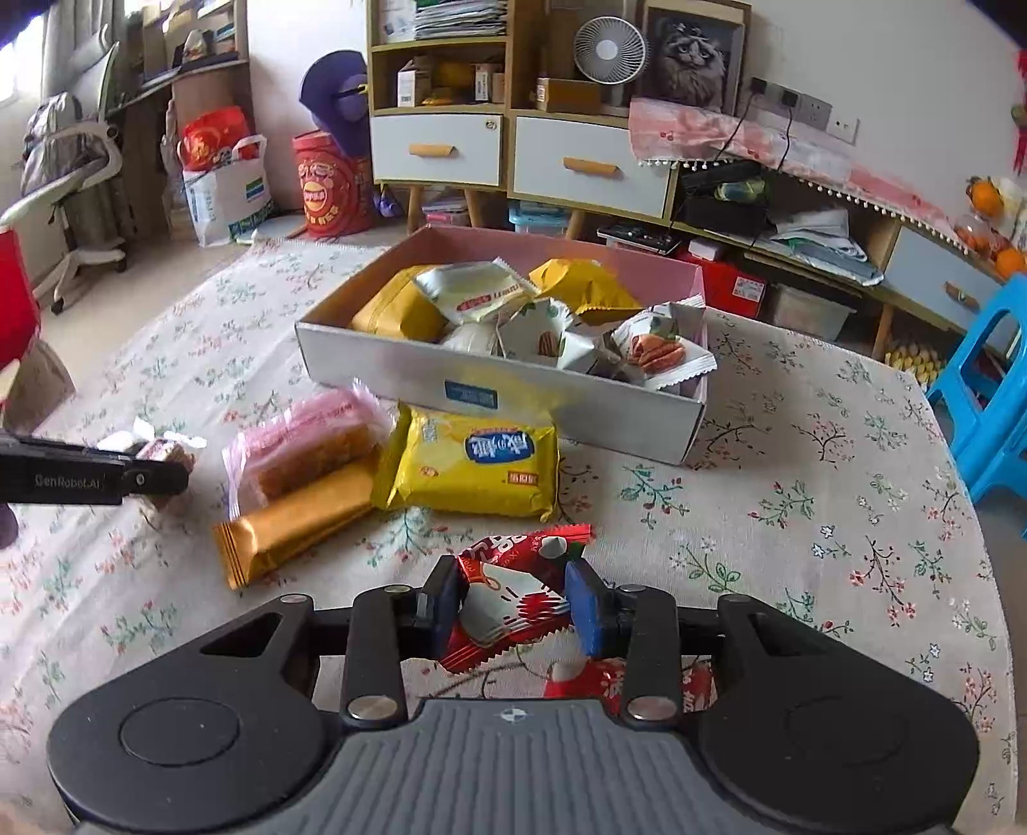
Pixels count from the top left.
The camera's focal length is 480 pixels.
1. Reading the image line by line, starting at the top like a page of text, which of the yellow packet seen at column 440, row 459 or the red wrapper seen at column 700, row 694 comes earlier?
the yellow packet
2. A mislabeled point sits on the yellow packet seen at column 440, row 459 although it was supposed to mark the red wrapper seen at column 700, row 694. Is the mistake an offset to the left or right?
left
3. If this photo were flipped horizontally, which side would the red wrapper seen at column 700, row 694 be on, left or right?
left
